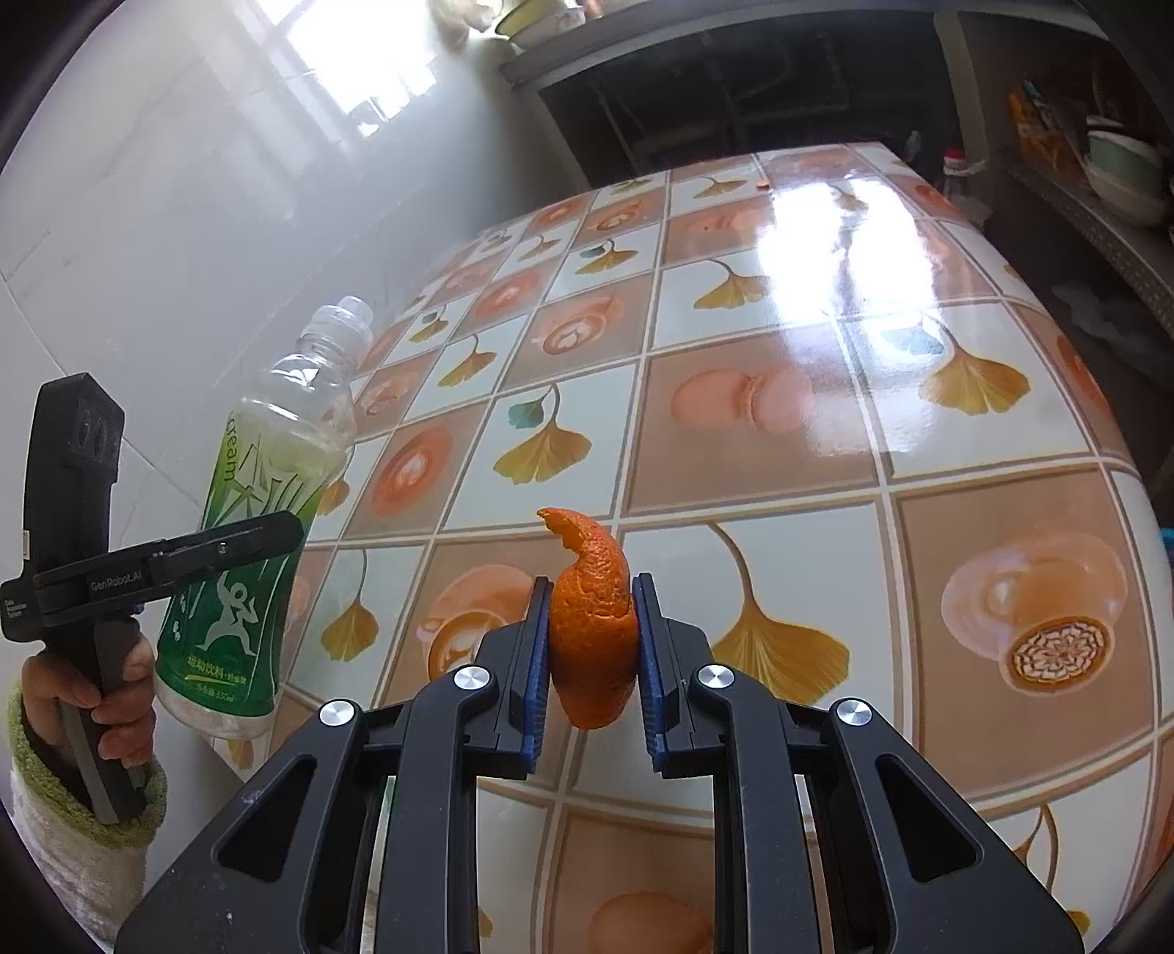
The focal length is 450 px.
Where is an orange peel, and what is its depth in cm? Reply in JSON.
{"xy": [591, 632], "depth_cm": 9.4}
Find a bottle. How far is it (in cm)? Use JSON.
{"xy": [284, 467], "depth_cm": 15.9}
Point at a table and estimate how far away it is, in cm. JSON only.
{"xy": [808, 441], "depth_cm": 15.5}
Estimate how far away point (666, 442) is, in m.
0.186
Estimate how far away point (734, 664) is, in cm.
12.0
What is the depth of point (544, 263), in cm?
39.2
